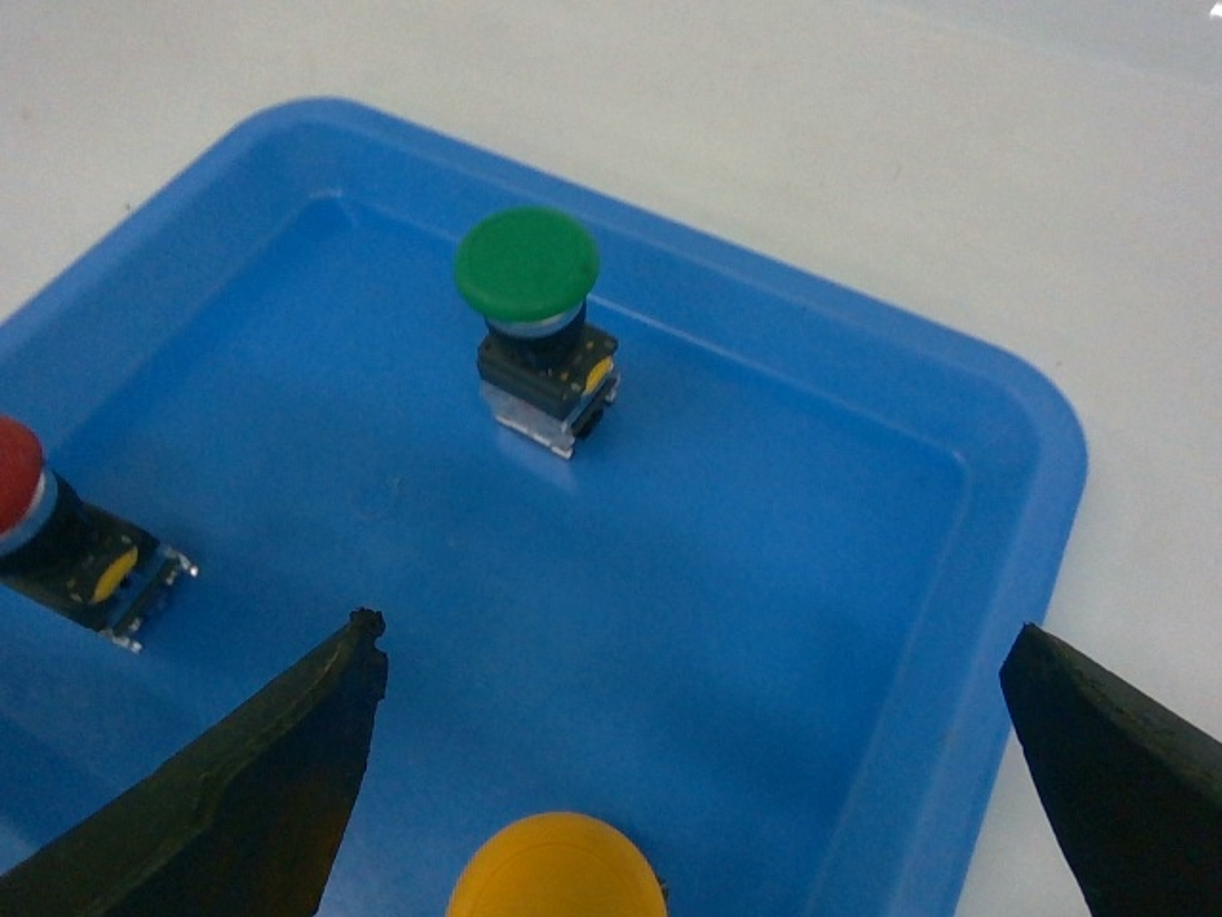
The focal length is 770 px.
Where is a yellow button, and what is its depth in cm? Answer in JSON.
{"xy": [556, 872], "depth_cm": 13.6}
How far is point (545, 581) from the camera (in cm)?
23.7
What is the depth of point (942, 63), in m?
0.365
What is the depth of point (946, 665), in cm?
20.6
